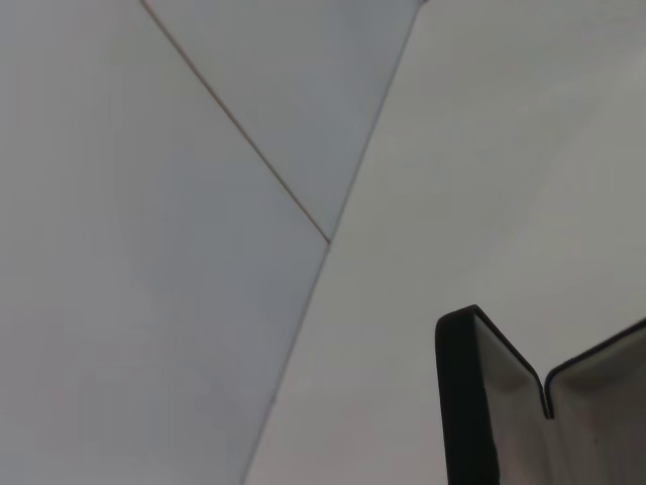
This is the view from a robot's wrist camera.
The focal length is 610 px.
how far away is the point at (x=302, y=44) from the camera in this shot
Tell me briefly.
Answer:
That's 50.7 centimetres.
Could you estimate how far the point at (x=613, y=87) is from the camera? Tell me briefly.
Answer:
44.9 centimetres from the camera.
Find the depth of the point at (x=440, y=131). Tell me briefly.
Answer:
Estimated at 52.5 centimetres.
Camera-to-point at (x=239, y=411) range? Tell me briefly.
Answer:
Looks like 38.7 centimetres.
